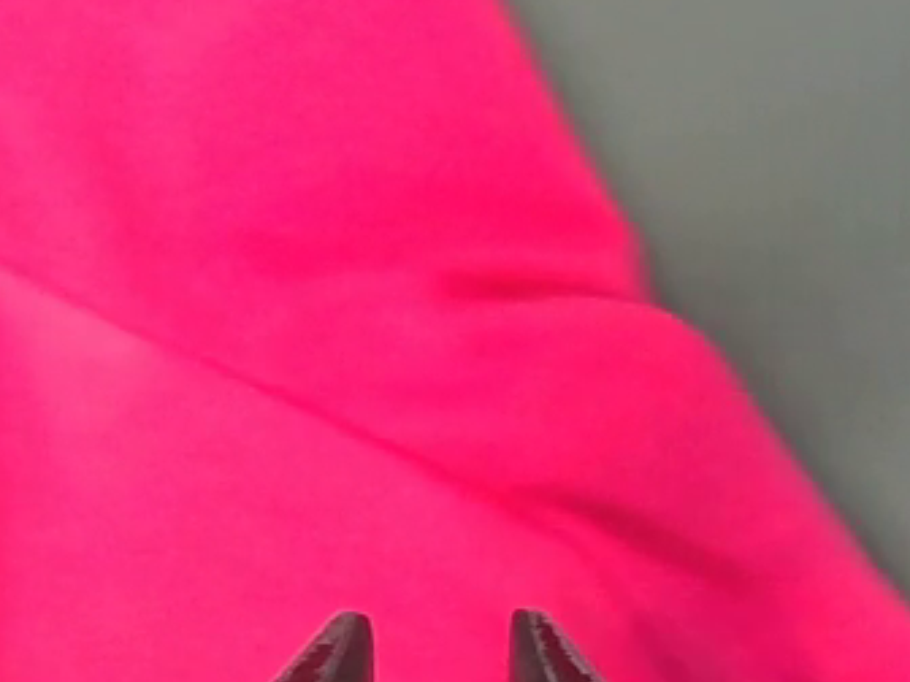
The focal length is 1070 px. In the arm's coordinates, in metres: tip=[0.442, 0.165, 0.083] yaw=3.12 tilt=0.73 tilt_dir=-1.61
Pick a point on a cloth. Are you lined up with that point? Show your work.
Cloth: at (120, 263)
Where the gripper would land, going straight down: (438, 554)
Gap right in the picture: about -0.059 m
Gap up in the picture: about 0.055 m
Picture right, in the arm's axes = (cos(yaw), sin(yaw)) = (cos(3.12), sin(3.12)) = (-1.000, 0.022)
Picture up, in the arm's axes = (-sin(yaw), cos(yaw)) = (-0.022, -1.000)
Move = gap right * picture right + gap up * picture up = -0.059 * (-1.000, 0.022) + 0.055 * (-0.022, -1.000) = (0.058, -0.056) m
Target = tip + move = (0.442, 0.165) + (0.058, -0.056) = (0.500, 0.109) m
Distance to move = sqrt(0.058^2 + (-0.056)^2) = 0.081 m
Lined up (within 0.02 m)? 0.081 >= 0.02, so no
